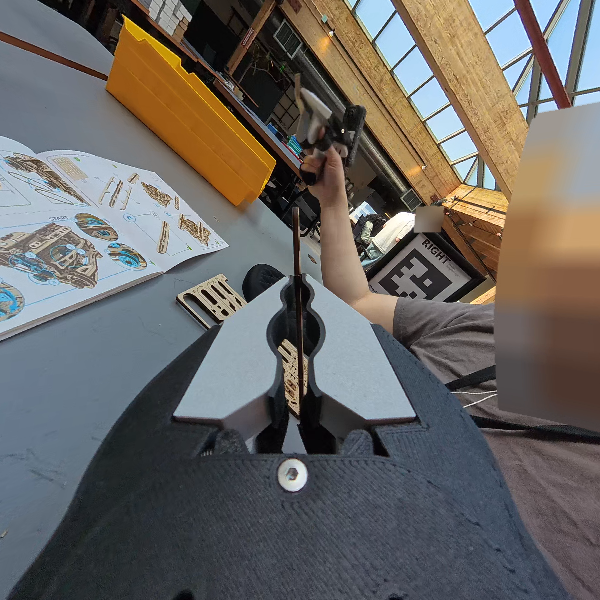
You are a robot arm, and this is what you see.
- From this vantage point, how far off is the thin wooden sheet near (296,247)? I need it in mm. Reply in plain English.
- The z-distance from the camera to the thin wooden sheet near (296,247) is 137 millimetres.
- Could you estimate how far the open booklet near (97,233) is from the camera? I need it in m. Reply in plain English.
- The camera sees the open booklet near (97,233) at a depth of 0.199 metres.
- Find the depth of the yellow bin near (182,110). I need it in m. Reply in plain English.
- The yellow bin near (182,110) has a depth from the camera of 0.419 metres.
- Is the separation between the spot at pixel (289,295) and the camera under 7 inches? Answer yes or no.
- yes
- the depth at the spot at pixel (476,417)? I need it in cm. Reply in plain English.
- The distance from the camera to the spot at pixel (476,417) is 30.5 centimetres.
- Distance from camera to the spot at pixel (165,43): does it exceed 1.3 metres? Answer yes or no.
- yes
